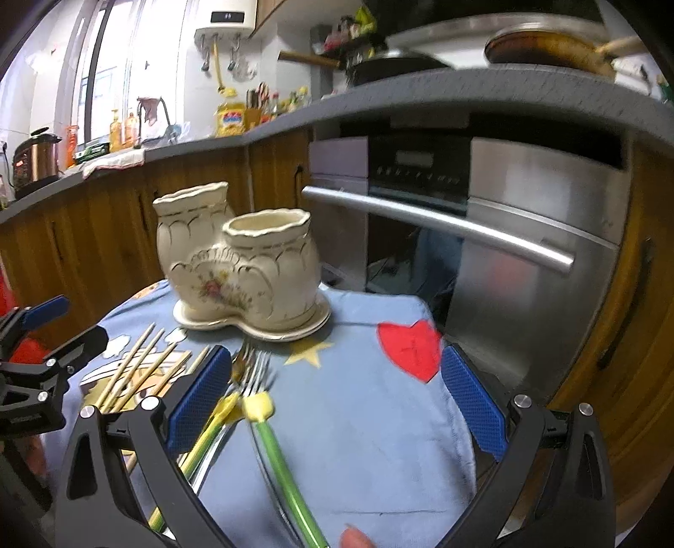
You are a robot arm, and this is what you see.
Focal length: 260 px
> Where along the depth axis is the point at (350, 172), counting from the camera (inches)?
17.9 in from the camera.
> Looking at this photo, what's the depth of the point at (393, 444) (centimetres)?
The camera is 14.7 cm from the point at (393, 444).
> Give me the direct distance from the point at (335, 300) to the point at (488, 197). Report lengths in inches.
I'd say 8.8 in.
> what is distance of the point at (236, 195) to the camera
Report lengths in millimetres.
It's about 932 mm away.
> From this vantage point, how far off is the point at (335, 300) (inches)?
It's about 12.3 in away.
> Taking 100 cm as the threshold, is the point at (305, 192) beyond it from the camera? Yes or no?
no
